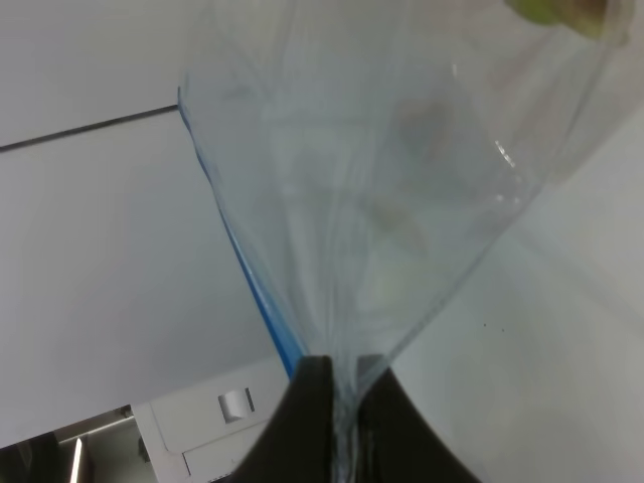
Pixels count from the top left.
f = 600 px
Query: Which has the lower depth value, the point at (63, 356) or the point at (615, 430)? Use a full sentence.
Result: In this photo, of the point at (63, 356) and the point at (615, 430), the one closer to the camera is the point at (615, 430).
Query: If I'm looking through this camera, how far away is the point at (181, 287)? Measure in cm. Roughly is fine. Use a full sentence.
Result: The camera is separated from the point at (181, 287) by 76 cm.
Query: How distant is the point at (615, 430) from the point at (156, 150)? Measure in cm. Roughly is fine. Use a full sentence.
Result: A straight line from the point at (156, 150) to the point at (615, 430) would be 62 cm long.
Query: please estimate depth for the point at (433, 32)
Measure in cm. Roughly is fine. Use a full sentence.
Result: Measured from the camera, the point at (433, 32) is 36 cm away.
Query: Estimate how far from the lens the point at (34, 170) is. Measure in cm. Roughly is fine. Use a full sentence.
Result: The range from the camera to the point at (34, 170) is 64 cm.
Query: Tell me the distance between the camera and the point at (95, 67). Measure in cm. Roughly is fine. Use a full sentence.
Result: Relative to the camera, the point at (95, 67) sits at a depth of 59 cm.
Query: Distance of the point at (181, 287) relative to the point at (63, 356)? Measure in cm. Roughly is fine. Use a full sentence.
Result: The real-world distance between the point at (63, 356) and the point at (181, 287) is approximately 17 cm.
